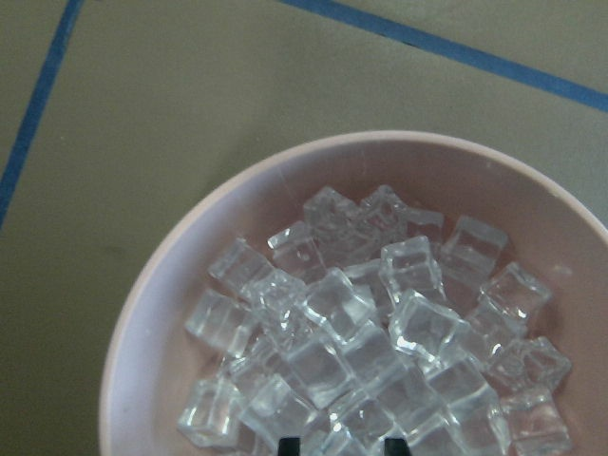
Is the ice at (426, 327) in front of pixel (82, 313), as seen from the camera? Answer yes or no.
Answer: yes
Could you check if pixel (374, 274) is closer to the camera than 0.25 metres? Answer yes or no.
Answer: yes
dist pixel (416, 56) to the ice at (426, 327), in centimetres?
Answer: 15.8
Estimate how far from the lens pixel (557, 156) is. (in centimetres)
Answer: 25.4
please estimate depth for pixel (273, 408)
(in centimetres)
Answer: 18.8
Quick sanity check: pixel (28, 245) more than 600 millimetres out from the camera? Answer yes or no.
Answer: no
